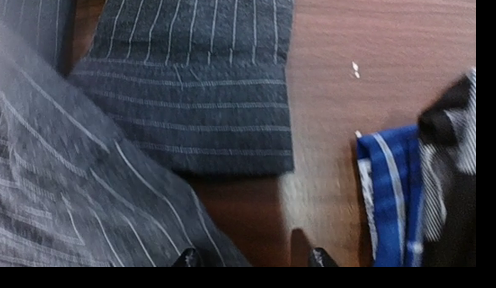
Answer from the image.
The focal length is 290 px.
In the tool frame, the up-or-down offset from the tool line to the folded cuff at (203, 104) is 1.3 inches up.
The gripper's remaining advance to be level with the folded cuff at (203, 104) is 2.6 inches.
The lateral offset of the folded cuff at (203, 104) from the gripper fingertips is 1.0 inches left.
